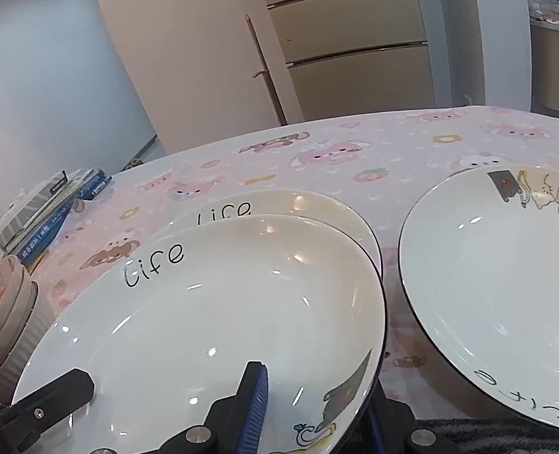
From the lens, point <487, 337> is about 14 centimeters away.
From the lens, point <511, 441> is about 8 centimeters away.
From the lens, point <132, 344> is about 18 centimeters away.
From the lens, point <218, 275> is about 20 centimeters away.
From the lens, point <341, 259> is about 16 centimeters away.
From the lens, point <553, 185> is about 19 centimeters away.
